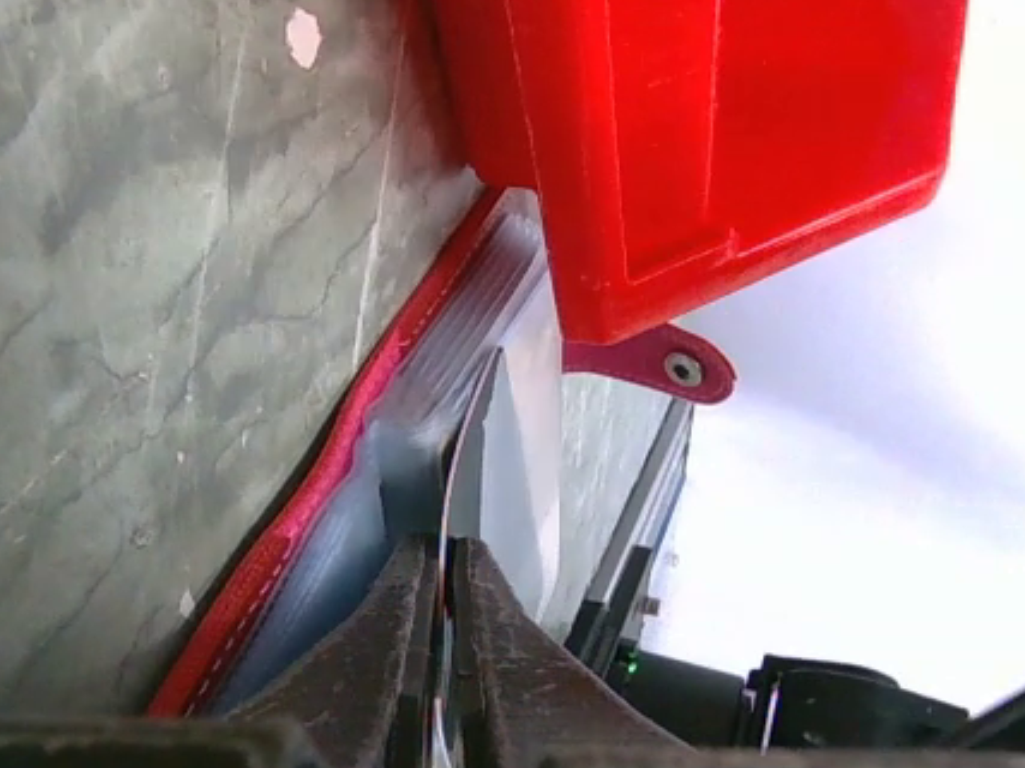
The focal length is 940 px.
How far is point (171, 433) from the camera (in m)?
0.101
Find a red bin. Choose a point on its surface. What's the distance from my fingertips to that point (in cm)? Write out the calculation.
Where the fingertips would meet: pixel (461, 554), depth ~ 14.9 cm
Red bin: pixel (704, 46), depth ~ 11.9 cm
Ahead = object depth - fingertip depth = 11.9 - 14.9 = -3.0 cm
Right of the fingertips ~ 3.1 cm
Down from the fingertips ~ -6.8 cm
Straight-line distance = sqrt(ahead**2 + right**2 + down**2) = sqrt((-3.0)**2 + 3.1**2 + (-6.8)**2) = 8.1 cm
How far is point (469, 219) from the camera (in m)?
0.174
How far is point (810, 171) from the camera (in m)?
0.156
